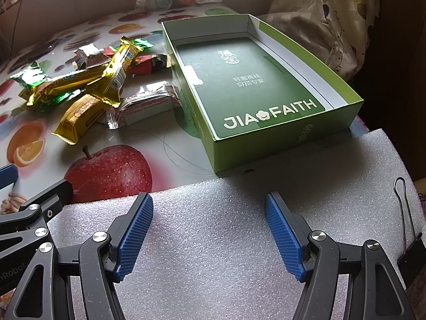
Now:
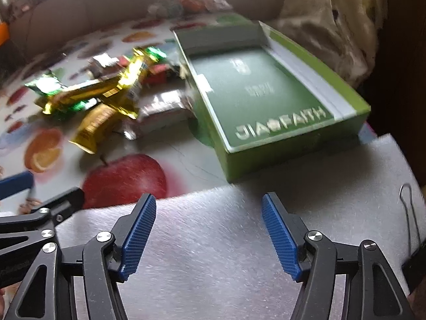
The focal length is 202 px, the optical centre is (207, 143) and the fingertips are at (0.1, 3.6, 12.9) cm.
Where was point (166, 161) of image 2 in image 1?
[151, 153]
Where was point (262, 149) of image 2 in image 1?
[250, 140]
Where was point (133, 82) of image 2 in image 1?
[118, 71]
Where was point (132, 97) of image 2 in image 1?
[116, 86]
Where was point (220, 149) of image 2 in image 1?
[207, 140]
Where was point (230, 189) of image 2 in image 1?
[219, 183]
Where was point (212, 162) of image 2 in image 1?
[199, 154]
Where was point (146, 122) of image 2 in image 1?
[130, 112]
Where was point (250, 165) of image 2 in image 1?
[239, 157]
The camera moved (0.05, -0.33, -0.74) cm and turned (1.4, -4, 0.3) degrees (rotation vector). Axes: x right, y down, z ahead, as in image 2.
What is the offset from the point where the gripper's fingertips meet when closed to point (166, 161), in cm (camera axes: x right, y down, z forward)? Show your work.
Match in image 1: (151, 153)
Lens distortion: small
Without the rotation = (151, 153) rotated by (-1.4, 4, -0.3) degrees = (166, 158)
Parallax in y = 158 - 161 = -3 px, too small to triangulate
Depth ≈ 16.6 cm
Right of the camera = (x - centre x) · depth / focal length = (166 - 207) · 16.6 / 202 = -3.4 cm
Down from the camera = (y - centre y) · depth / focal length = (161 - 143) · 16.6 / 202 = 1.5 cm
From the fingertips = (right, down, depth) - fingertips = (-3.4, 1.5, 16.6) - (0.1, 3.6, 12.9) = (-3.5, -2.1, 3.7) cm
Between the fingers? no
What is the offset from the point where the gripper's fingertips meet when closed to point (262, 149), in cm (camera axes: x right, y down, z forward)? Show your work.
Match in image 1: (250, 140)
Lens distortion: small
Without the rotation = (250, 140) rotated by (-1.4, 4, -0.3) degrees = (265, 145)
Parallax in y = 145 - 149 = -4 px, too small to triangulate
Depth ≈ 12.9 cm
Right of the camera = (x - centre x) · depth / focal length = (262 - 207) · 12.9 / 202 = 3.5 cm
Down from the camera = (y - centre y) · depth / focal length = (149 - 143) · 12.9 / 202 = 0.4 cm
From the fingertips = (right, down, depth) - fingertips = (3.5, 0.4, 12.9) - (0.1, 3.6, 12.9) = (3.4, -3.2, 0.0) cm
Between the fingers? no
